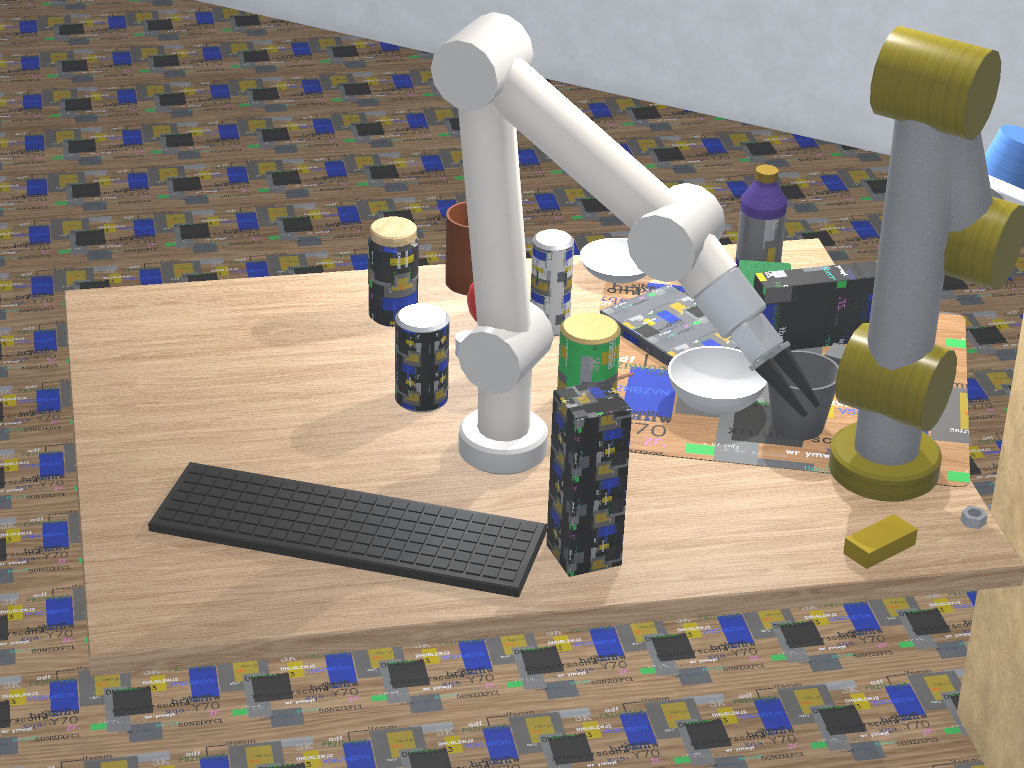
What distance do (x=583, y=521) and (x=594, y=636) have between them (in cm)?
145.5

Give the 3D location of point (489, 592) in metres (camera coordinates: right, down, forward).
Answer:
(-0.025, 0.230, 2.603)

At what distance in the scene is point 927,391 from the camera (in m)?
2.691

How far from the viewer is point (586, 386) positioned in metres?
2.578

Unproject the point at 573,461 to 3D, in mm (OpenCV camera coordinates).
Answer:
(66, 84, 2553)

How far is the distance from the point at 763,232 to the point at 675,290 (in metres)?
0.150

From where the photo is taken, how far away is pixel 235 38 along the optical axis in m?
6.083

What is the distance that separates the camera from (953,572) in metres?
2.661

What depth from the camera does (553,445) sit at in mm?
2601

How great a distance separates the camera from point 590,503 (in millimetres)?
2587

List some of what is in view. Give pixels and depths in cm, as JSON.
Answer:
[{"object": "book", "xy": [665, 323], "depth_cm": 307.3}, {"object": "keyboard", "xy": [351, 529], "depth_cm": 266.7}]

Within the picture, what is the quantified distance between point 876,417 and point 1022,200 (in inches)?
12.07

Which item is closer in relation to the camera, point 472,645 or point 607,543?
point 607,543

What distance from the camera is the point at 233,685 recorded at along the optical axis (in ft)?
12.747

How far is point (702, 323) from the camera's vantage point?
10.091 feet

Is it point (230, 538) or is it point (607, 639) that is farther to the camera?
point (607, 639)

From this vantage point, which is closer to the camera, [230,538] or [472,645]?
[230,538]

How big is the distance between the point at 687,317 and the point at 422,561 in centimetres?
63.8
